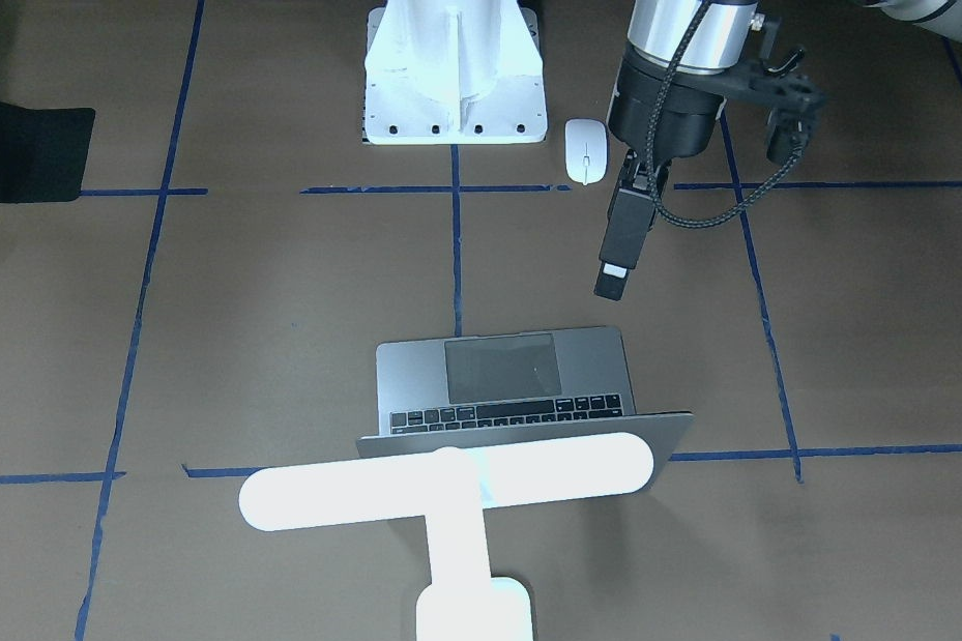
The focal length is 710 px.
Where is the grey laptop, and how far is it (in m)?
(439, 394), 0.860 m
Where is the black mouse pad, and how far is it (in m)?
(13, 154), 0.979 m
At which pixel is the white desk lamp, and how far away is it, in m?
(478, 634), 0.435 m
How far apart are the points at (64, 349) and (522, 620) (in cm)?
64.2
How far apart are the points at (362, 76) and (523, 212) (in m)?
0.328
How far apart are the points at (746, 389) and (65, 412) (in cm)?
81.9
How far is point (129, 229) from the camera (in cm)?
95.1
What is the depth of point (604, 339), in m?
0.900
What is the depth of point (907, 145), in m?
1.068
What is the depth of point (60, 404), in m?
0.845
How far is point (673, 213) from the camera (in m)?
0.999
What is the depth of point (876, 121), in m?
1.083
